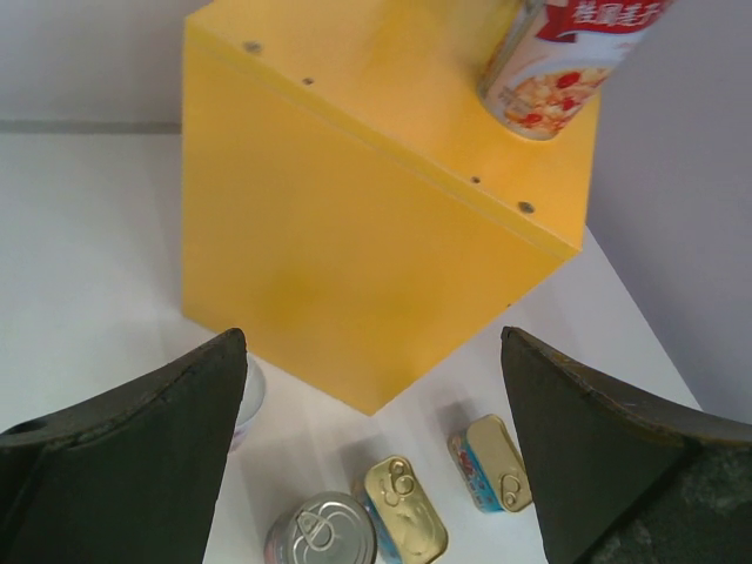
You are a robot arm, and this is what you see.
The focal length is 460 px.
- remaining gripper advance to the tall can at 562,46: 16 cm
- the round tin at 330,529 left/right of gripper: left
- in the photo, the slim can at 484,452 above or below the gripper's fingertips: below
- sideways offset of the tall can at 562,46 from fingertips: right: 10 cm
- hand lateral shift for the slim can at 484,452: right: 12 cm
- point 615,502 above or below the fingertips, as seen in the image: below
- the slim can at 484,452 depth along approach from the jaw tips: 9 cm
